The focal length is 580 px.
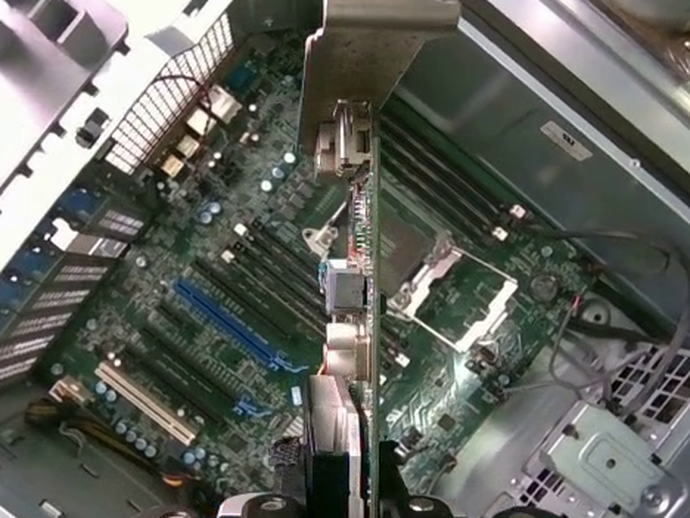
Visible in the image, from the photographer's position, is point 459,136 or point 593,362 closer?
point 459,136

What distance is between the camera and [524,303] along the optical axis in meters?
0.44

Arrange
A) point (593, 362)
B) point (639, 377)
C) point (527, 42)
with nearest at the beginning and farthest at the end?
point (527, 42) → point (639, 377) → point (593, 362)

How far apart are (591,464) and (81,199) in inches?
13.31

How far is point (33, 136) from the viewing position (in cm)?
42.5

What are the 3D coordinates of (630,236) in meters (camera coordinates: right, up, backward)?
(0.174, 0.013, -0.368)

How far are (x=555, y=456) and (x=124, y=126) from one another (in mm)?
323

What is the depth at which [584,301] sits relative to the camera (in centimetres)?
46.0

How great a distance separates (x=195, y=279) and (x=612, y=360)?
32.7cm

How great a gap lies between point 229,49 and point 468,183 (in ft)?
0.64

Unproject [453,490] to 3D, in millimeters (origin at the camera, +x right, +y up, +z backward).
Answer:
(84, -179, -444)

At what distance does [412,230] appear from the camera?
0.43 meters

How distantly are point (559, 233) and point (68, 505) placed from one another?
0.37 metres

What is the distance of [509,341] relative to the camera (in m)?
0.44

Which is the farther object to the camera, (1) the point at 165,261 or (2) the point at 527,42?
(1) the point at 165,261

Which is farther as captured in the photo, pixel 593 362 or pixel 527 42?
pixel 593 362

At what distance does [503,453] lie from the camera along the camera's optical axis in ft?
1.48

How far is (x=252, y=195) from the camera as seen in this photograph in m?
0.42

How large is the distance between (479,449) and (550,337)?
0.328 feet

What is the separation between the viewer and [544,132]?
0.34 metres

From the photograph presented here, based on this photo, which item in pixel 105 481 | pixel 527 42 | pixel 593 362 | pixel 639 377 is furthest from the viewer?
pixel 593 362

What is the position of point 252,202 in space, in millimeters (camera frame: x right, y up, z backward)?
(-68, 41, -425)

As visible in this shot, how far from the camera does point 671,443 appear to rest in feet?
1.21
